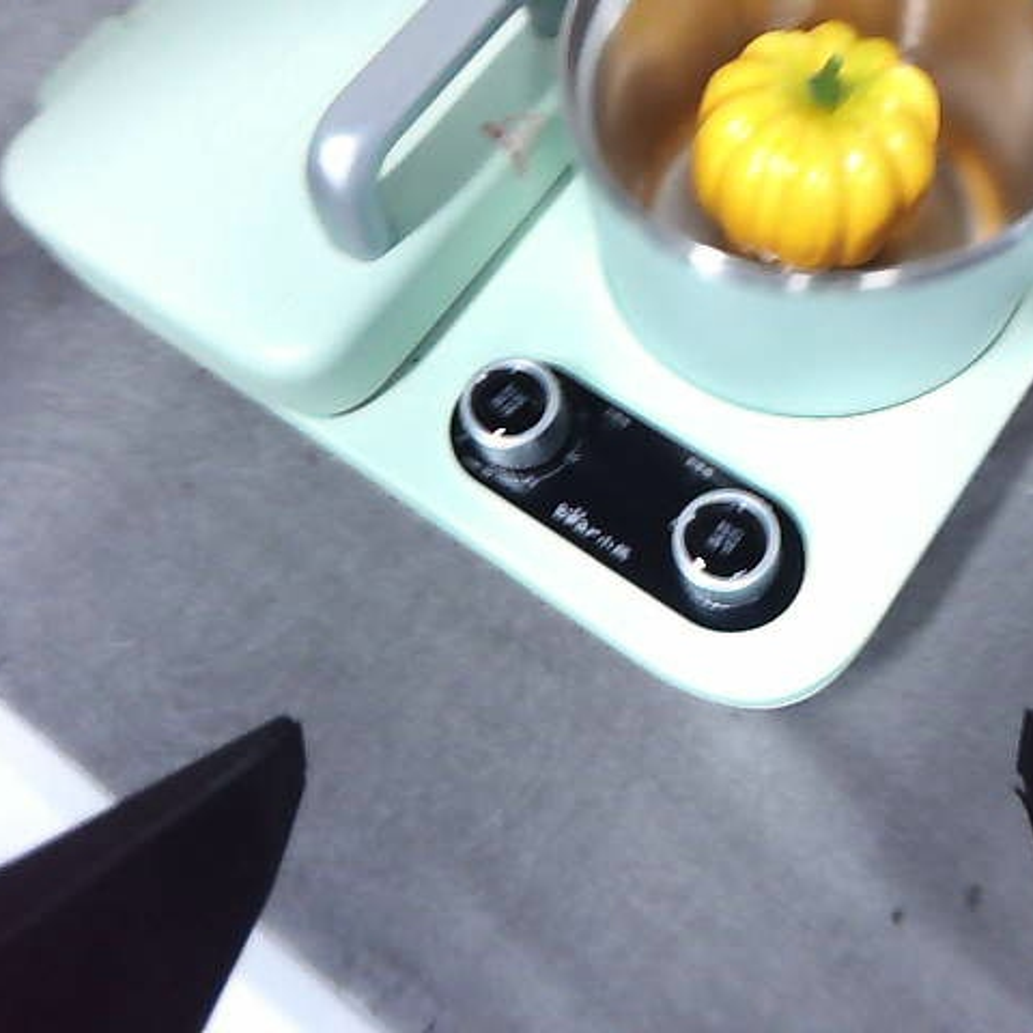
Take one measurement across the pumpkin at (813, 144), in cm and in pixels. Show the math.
True size ≈ 8.0 cm
Opposite edges: (697, 114), (932, 176)
Size in pixels = √((932 − 697)² + (176 − 114)²) = 243 px
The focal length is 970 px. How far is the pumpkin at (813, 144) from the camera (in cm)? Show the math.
Depth = focal length × true size ÷ size in pixels = 970 × 8.0 ÷ 243 = 31.9 cm
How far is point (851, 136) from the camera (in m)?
0.305
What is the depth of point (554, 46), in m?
0.344
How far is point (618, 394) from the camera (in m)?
0.340
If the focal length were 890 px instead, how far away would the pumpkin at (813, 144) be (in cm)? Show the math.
Depth = focal length × true size ÷ size in pixels = 890 × 8.0 ÷ 243 = 29.3 cm
